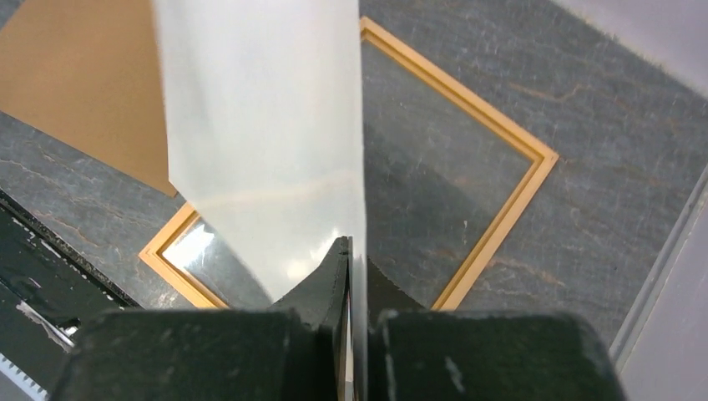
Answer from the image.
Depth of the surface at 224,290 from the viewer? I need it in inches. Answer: Around 17.2 in.
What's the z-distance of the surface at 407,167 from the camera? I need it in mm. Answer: 483 mm, roughly.
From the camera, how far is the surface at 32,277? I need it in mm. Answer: Close to 428 mm.
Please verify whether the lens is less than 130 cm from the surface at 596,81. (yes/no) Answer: yes
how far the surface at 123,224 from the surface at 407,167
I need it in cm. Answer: Just about 36.9 cm.
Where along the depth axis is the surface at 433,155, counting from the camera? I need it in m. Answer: It's 0.488 m away.
